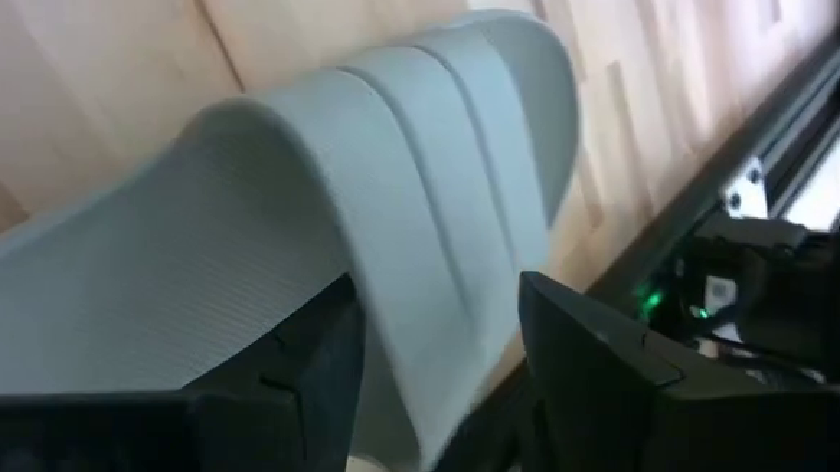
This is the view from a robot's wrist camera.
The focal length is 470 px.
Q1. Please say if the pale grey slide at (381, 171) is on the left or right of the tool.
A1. Left.

